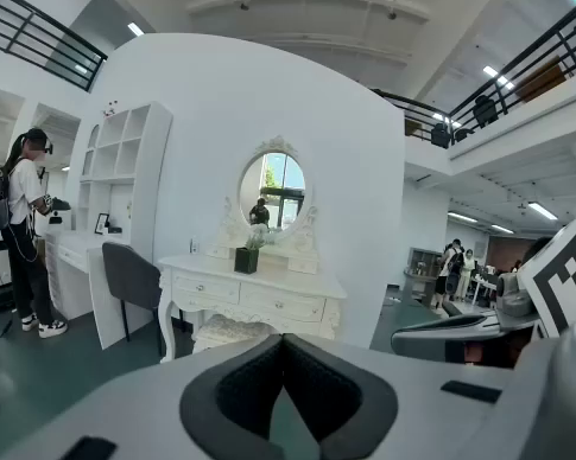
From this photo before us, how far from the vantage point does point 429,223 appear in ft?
10.930

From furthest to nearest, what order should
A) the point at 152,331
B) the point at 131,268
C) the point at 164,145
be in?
1. the point at 164,145
2. the point at 152,331
3. the point at 131,268

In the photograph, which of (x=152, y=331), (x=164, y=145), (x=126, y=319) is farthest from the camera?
(x=164, y=145)

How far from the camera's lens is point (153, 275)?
2.795ft

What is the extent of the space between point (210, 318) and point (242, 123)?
4.392 feet

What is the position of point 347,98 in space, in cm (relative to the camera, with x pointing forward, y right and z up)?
(115.1, 43.3, 95.9)

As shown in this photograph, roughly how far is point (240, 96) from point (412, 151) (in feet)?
8.839

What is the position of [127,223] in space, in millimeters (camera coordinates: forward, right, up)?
(1299, -1452, 98)

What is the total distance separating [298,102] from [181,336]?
2.037m

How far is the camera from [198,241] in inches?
42.42

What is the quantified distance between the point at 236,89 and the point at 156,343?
2.093 metres

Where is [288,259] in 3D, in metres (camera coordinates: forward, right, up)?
(1.093, 0.001, -0.179)

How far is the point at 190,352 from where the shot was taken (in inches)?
40.67

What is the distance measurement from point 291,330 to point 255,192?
89.9cm

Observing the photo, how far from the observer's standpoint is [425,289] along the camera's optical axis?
10.744 ft

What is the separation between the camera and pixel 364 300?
1126 mm

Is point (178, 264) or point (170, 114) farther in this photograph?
point (170, 114)

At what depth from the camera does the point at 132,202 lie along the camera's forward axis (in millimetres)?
1079

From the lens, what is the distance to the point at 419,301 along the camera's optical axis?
320.3cm

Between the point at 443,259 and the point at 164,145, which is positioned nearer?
the point at 164,145

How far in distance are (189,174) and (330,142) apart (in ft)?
3.470

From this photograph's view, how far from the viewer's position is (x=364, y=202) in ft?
3.762
